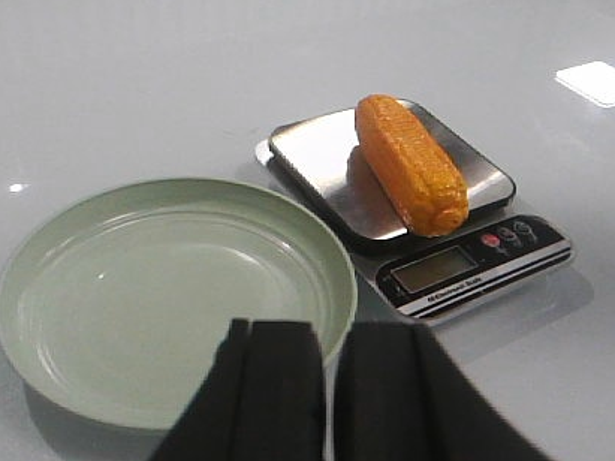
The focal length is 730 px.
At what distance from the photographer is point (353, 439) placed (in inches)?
3.47

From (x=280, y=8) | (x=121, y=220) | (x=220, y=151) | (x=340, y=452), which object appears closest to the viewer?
(x=340, y=452)

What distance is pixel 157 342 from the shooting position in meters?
0.41

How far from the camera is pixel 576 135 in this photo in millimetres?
635

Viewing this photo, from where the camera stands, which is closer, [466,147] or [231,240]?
[231,240]

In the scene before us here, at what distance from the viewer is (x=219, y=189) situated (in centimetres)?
49.6

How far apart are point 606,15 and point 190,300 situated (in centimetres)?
65.3

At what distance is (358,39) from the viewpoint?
74.9cm

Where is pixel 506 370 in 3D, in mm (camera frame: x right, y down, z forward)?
(116, 81, 429)

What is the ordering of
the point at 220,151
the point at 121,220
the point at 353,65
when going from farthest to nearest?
the point at 353,65 > the point at 220,151 > the point at 121,220

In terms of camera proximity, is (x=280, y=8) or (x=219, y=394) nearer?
(x=219, y=394)

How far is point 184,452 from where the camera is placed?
8.1 centimetres

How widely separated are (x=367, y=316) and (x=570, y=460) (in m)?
0.14

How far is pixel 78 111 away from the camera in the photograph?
0.60 meters

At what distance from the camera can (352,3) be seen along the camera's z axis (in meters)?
0.82

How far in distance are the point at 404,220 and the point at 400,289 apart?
0.04 metres

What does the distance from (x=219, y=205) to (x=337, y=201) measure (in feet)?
0.27

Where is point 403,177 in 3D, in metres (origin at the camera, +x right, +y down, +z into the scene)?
(0.059, -0.032, 0.445)

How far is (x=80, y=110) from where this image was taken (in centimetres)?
60.7

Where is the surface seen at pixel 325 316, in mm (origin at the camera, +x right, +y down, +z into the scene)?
(11, 50, 430)

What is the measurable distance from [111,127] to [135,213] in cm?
13.4

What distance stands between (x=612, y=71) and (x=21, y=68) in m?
0.57

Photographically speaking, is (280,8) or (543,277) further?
(280,8)
